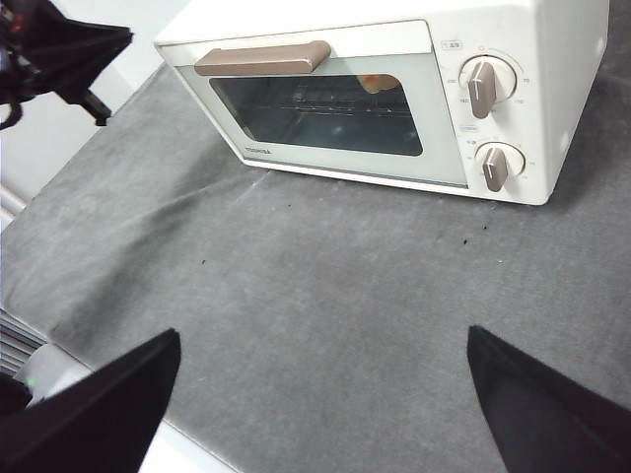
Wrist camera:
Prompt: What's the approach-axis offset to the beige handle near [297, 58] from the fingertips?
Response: about 252 mm

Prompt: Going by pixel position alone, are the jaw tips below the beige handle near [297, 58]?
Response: yes

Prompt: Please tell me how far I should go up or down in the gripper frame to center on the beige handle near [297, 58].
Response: up by 75 mm

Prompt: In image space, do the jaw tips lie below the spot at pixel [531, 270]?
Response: yes

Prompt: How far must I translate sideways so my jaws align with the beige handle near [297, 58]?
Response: left by 20 mm

